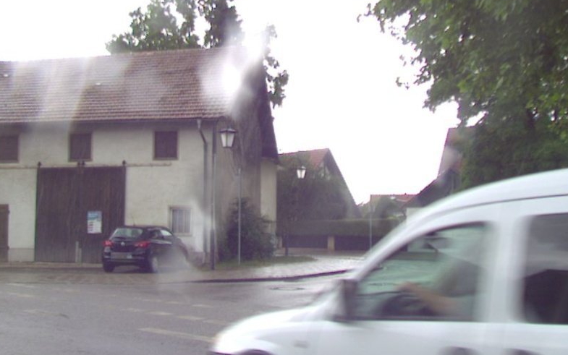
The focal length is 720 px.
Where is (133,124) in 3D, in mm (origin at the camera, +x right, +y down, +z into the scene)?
(-5447, -1849, 25627)

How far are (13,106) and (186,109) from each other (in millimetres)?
7550

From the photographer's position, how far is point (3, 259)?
27103 mm

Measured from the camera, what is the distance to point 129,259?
21.2m

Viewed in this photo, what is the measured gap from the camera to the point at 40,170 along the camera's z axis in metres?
27.1

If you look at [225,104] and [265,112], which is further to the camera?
[265,112]

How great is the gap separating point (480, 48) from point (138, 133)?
16.6 metres

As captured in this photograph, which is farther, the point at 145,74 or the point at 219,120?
the point at 145,74

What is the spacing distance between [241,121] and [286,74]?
10748mm

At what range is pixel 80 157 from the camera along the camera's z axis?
2698 cm

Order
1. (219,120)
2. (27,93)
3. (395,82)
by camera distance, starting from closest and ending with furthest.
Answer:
(395,82) → (219,120) → (27,93)

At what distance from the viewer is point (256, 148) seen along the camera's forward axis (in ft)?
113

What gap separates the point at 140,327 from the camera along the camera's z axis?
10150mm

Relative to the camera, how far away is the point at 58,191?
88.2ft

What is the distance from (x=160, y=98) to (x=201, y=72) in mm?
2777

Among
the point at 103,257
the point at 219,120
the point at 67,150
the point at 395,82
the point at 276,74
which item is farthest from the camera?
the point at 276,74

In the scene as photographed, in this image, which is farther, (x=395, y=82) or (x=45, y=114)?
(x=45, y=114)

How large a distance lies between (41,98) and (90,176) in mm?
4537

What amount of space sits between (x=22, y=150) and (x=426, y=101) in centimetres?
2111

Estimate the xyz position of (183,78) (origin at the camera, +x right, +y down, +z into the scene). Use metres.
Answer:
(-4.14, -3.90, 29.32)

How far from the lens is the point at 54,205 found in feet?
88.1

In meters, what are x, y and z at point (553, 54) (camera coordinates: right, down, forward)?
(3.95, -1.76, 11.15)

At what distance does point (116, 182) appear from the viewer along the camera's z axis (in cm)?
2653
